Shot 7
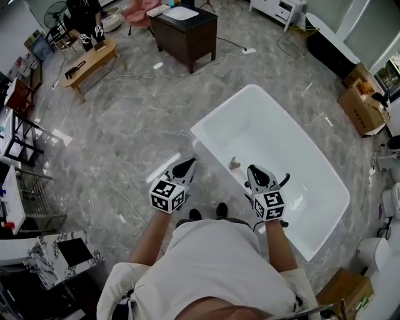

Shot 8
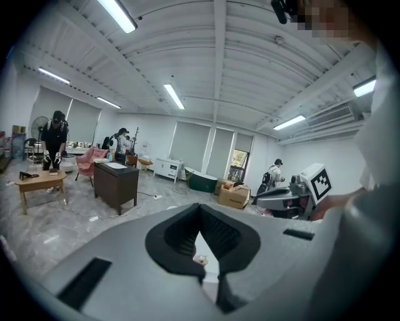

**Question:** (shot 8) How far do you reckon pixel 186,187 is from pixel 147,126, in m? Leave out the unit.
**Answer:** 3.47

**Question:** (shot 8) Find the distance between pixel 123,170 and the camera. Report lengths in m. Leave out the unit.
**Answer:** 1.29

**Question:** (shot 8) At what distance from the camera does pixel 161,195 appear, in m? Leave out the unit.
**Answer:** 2.31

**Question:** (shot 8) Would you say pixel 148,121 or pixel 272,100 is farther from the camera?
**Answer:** pixel 148,121

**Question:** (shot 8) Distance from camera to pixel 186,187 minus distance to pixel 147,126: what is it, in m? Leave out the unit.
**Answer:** -0.75

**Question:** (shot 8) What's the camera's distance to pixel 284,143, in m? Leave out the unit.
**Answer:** 3.30

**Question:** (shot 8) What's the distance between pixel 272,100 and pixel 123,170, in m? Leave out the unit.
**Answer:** 3.58

